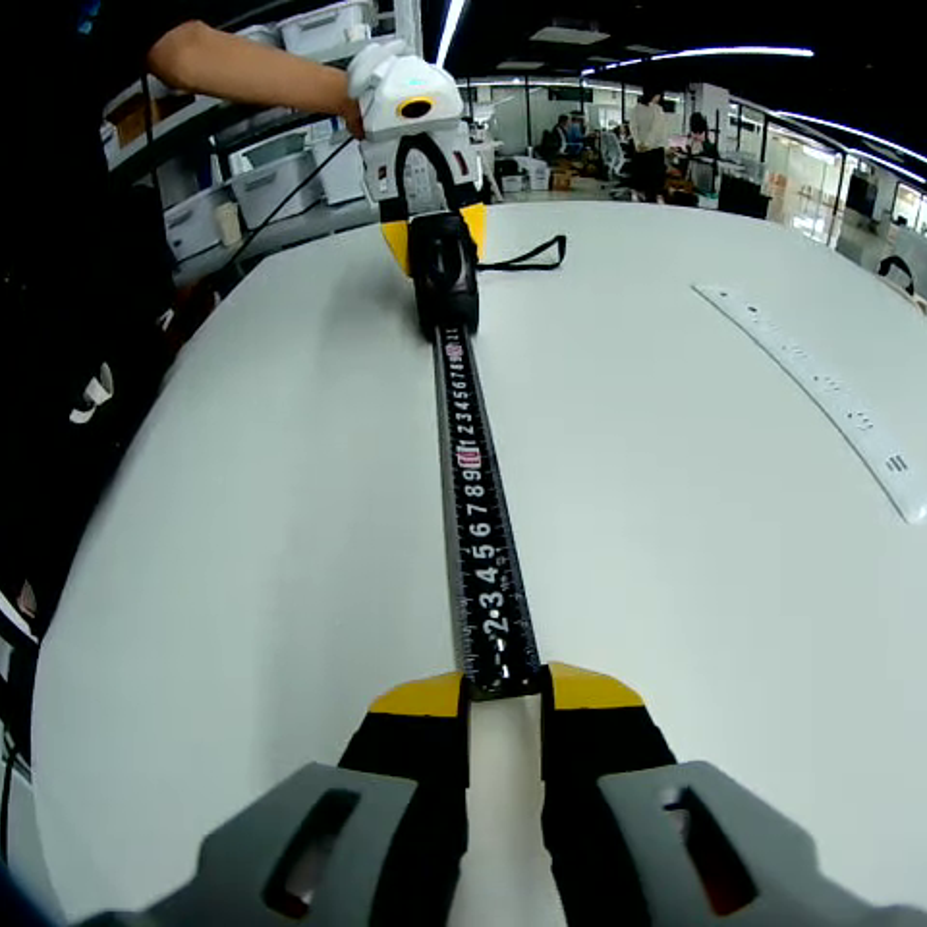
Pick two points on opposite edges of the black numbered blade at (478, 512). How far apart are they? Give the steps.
Actual size: about 2.4 cm
Opposite edges: (447, 519), (505, 507)
Apparent size = sqrt((505 - 447)^2 + (519 - 507)^2) = 59 px
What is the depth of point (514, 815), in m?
0.10
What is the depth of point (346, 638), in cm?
14.2
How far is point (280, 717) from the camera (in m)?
0.12
